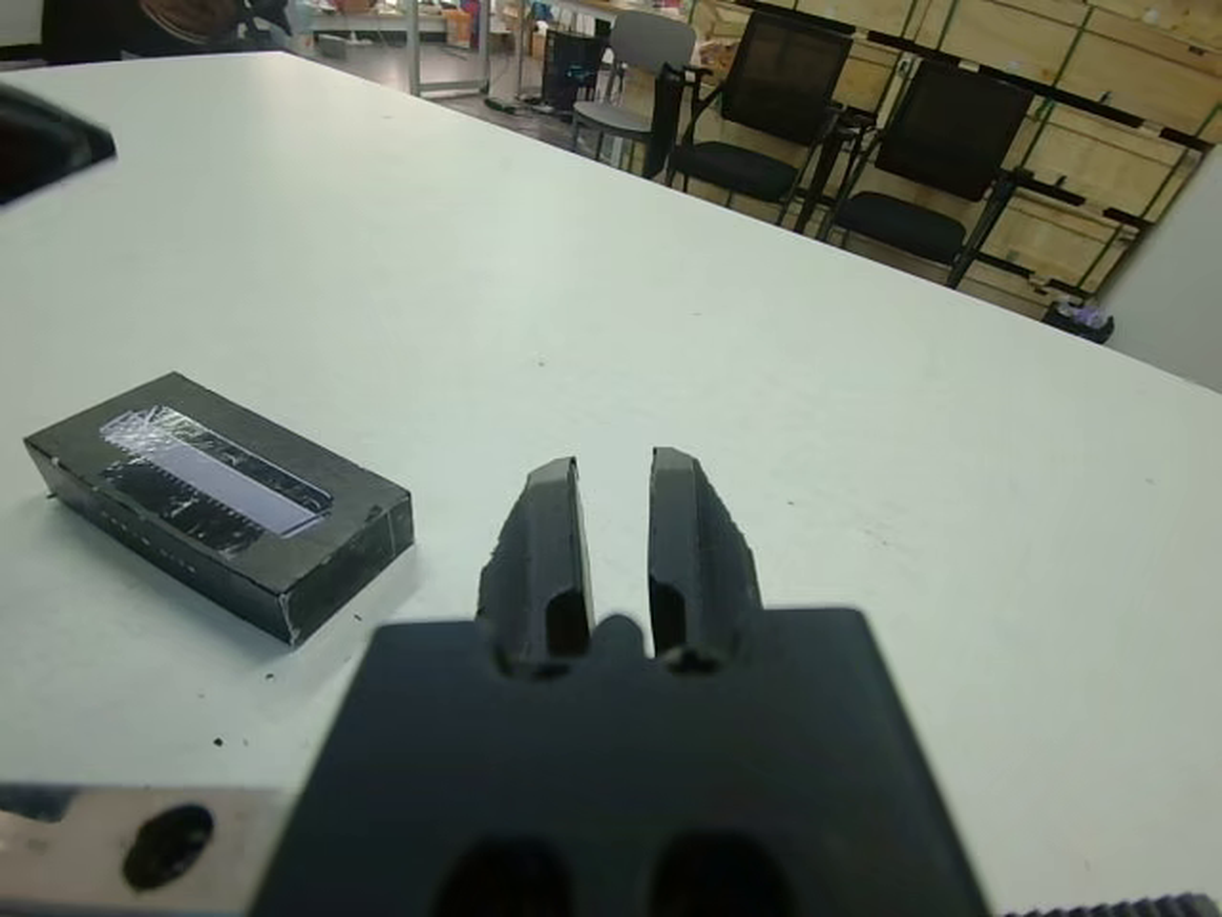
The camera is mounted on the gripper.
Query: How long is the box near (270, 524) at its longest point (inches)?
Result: About 4.7 in.
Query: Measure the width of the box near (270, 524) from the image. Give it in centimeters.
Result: 6.1 cm or so.
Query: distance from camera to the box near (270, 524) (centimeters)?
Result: Depth: 17.6 cm.
